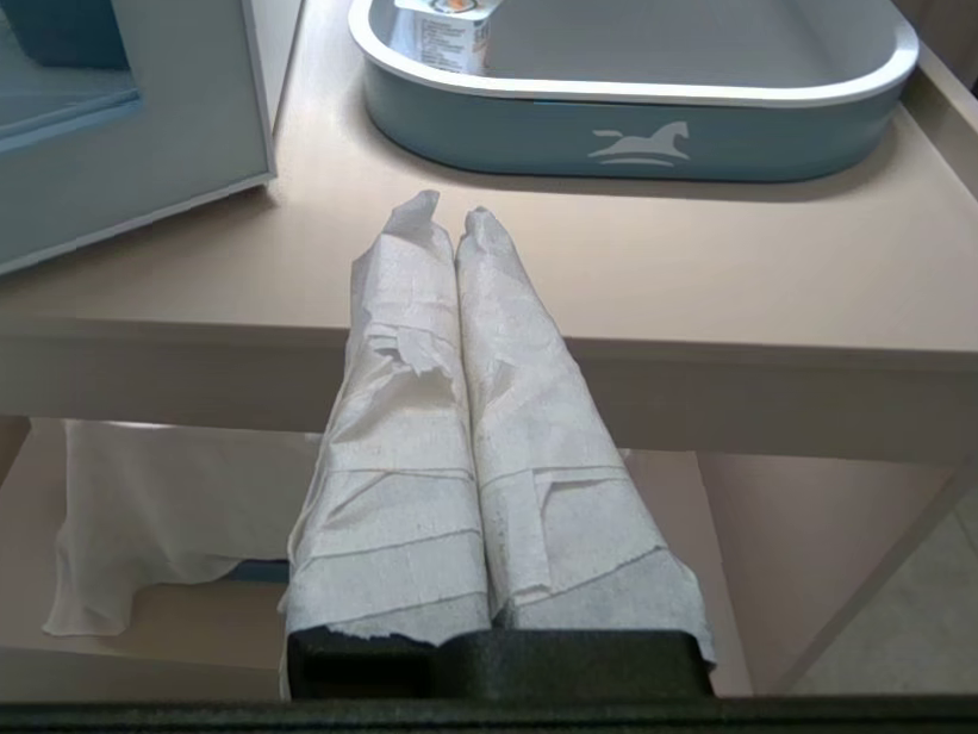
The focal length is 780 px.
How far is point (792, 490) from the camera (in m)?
0.661
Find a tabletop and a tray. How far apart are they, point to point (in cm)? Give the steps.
Tabletop: at (692, 269), depth ≈ 41.2 cm
Tray: at (630, 131), depth ≈ 44.6 cm
Difference across the image ≈ 8.4 cm
Depth difference = 44.6 - 41.2 = 3.4 cm
Straight-line distance = √(difference across the image² + depth difference²) = √(8.4² + 3.4²) = 9.1 cm
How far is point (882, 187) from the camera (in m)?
0.455
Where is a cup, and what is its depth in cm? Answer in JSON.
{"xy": [448, 26], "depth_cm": 49.2}
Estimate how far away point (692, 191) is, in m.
0.460
